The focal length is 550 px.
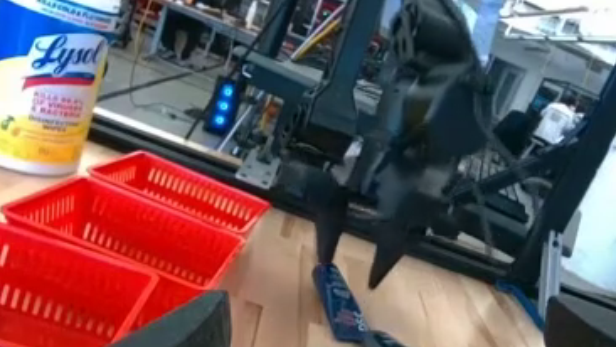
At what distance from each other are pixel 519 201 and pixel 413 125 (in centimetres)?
48.5

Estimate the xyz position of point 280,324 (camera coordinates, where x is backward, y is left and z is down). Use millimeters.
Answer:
(-434, 22, 122)

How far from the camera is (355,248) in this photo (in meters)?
0.65

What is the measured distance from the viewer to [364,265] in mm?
613

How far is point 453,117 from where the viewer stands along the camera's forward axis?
16.65 inches

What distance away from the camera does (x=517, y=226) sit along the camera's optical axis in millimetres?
806

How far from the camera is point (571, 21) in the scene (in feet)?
11.41

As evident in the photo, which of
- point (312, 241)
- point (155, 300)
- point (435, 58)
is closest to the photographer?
point (155, 300)

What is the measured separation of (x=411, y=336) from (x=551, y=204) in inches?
13.14

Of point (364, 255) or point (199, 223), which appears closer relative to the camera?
point (199, 223)

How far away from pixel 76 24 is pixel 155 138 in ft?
0.67

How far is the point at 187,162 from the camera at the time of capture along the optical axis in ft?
2.26

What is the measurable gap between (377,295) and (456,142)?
0.19 meters

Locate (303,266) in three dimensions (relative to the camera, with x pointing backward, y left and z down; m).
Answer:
(-0.548, 0.004, 0.095)

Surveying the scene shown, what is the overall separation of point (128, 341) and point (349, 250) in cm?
56.8

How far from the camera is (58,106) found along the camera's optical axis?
1.779ft

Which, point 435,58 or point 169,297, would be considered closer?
point 169,297

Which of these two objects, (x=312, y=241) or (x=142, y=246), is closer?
(x=142, y=246)

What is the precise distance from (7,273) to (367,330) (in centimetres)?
26.8

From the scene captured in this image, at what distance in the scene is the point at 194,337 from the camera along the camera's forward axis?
8.5cm

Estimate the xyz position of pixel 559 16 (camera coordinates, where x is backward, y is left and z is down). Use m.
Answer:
(-3.515, -1.633, -1.017)

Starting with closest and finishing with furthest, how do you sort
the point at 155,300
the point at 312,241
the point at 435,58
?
1. the point at 155,300
2. the point at 435,58
3. the point at 312,241

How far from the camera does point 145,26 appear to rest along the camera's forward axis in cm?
374.2
